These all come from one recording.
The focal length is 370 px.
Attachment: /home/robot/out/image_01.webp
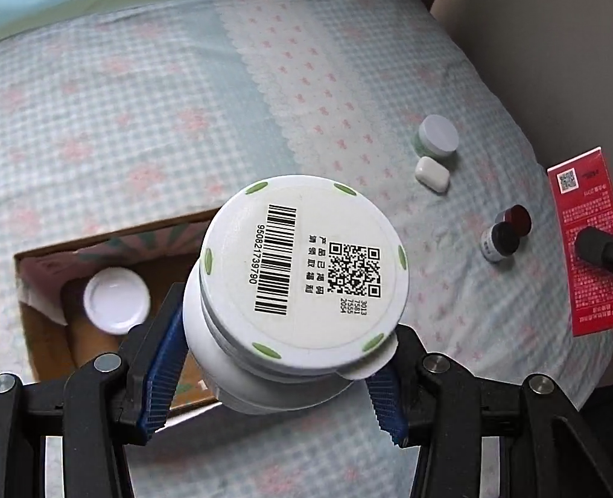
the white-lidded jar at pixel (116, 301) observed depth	13 inches
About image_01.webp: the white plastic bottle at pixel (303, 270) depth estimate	3 inches
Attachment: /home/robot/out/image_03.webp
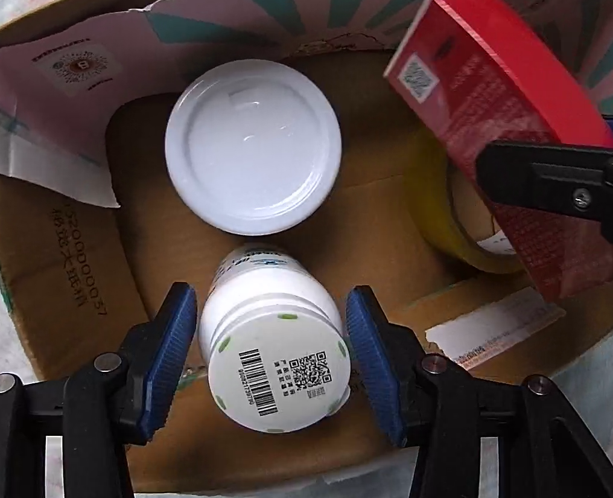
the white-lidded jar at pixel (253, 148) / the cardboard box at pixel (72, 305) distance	4 inches
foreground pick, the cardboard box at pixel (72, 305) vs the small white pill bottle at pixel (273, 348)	The small white pill bottle
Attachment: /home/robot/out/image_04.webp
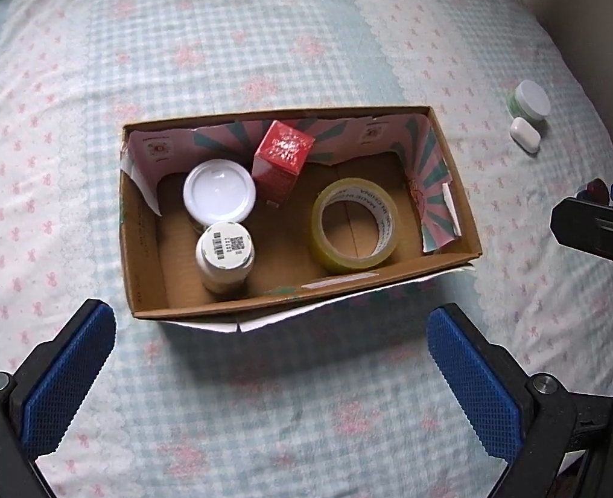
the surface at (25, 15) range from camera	15 inches
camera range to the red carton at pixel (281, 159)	12 inches
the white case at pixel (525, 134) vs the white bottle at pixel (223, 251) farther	The white case
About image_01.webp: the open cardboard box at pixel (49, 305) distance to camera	12 inches
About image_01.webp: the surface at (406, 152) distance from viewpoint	22 inches
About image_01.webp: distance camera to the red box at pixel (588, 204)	7 inches
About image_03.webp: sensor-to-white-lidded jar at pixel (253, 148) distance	5 inches
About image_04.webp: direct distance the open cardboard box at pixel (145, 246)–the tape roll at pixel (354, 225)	9 inches
